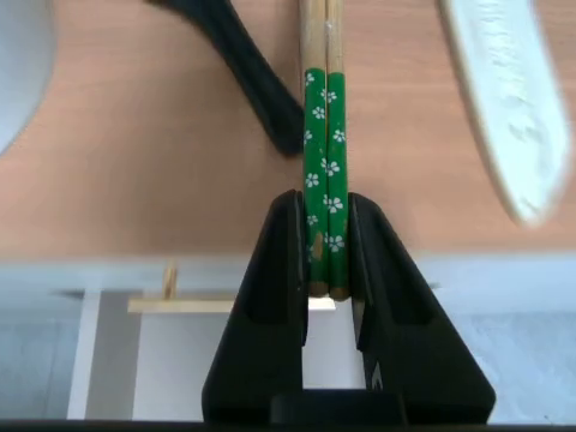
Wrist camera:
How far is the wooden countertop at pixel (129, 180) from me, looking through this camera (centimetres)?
20.9 centimetres

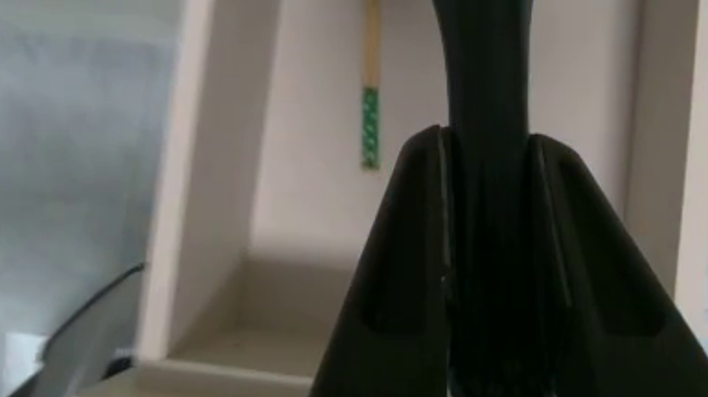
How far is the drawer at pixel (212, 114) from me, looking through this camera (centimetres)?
44.3 centimetres

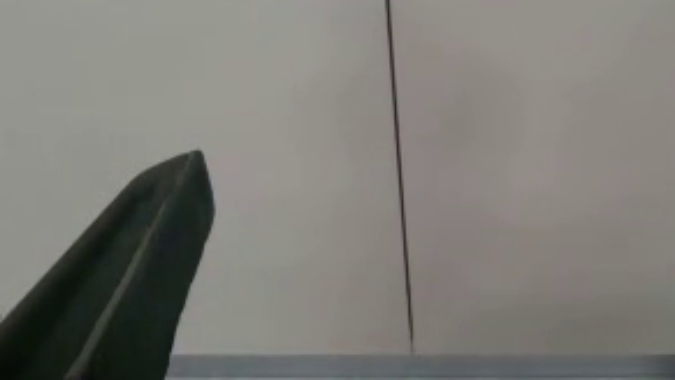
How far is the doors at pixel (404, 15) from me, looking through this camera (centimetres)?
53.5 centimetres

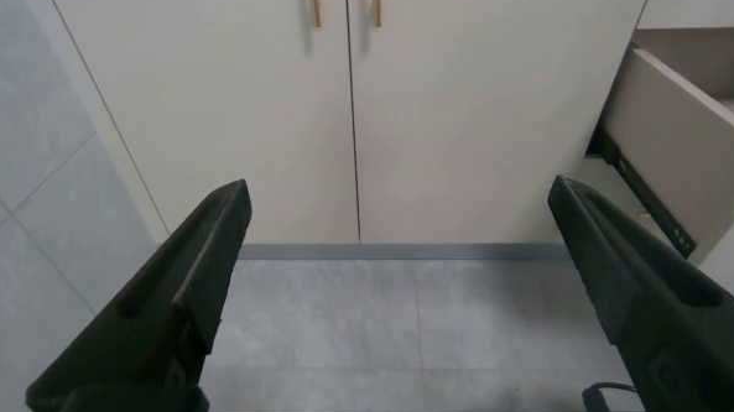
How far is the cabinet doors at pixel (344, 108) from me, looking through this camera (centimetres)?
67.9 centimetres

